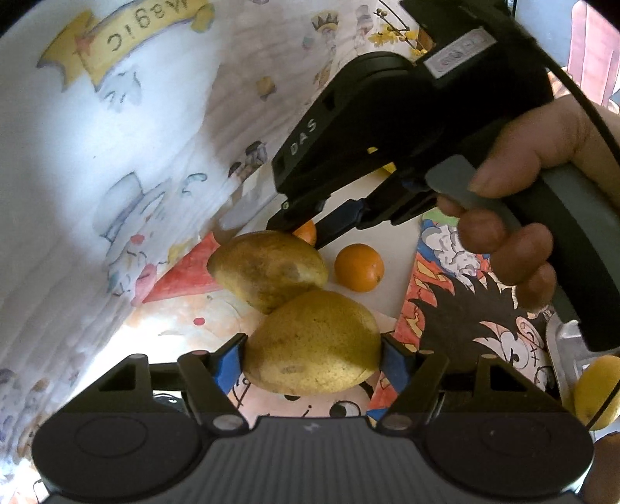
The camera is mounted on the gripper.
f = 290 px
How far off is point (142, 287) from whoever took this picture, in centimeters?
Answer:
12.9 centimeters.
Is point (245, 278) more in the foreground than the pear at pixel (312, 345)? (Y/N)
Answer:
N.
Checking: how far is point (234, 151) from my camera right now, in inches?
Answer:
6.4 inches.
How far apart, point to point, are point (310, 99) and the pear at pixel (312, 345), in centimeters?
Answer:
18.9 centimeters.
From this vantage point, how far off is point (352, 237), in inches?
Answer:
9.7 inches.
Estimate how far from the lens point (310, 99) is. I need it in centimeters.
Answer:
20.4 centimeters.
